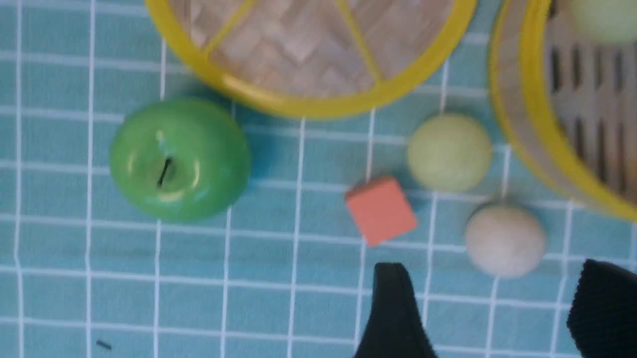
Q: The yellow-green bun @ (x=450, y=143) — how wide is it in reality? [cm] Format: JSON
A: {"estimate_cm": 5.1}
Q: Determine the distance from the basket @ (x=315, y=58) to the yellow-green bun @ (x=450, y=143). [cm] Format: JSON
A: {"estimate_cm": 9.8}
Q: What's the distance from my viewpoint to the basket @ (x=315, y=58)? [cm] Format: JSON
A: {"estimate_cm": 27.9}
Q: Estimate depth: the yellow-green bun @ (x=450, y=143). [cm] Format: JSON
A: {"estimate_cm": 27.4}
